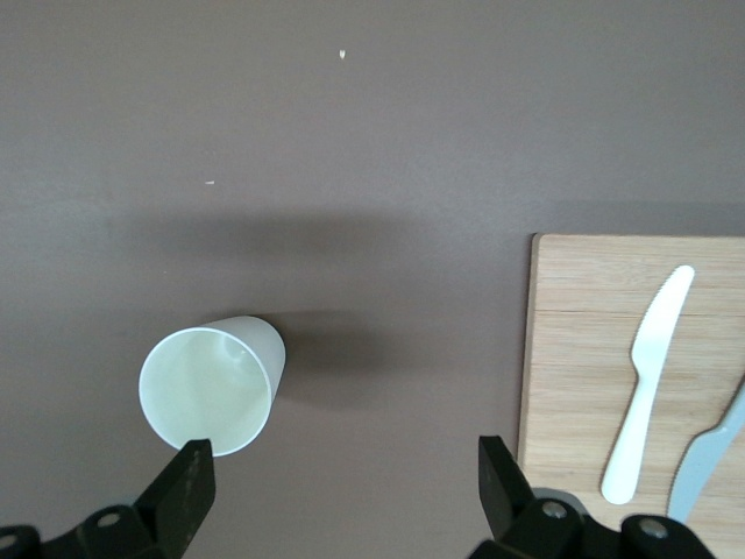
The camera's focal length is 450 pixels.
Prompt: If the fingertips moved straight toward the grey knife at column 714, row 462 and could travel 700 millimetres, would they reach it? Return a boolean.
Response: true

Prompt: Horizontally in the photo, is the path from the grey knife at column 714, row 462 to the wooden cutting board at column 593, row 349 to the right or to the left?
Response: left

Prompt: Looking at this wrist camera image, in which direction, left or right, would the white knife at column 647, row 369 have to be shifted to sit in line with the gripper?
Response: left

Prompt: If someone slid the white knife at column 647, row 369 over to the grey knife at column 714, row 462, would it travel up or down in the frame?
Response: down

